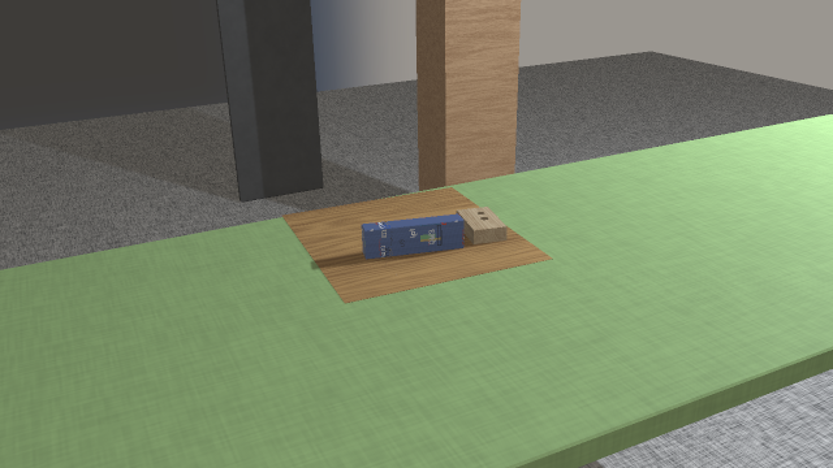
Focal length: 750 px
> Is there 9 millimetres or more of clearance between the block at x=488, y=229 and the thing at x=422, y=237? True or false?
True
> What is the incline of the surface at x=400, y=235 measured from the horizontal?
Approximately 90°
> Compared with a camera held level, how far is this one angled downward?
Approximately 23°
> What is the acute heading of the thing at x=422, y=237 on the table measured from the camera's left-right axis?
Approximately 13°
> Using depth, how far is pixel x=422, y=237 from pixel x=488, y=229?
Approximately 94 millimetres
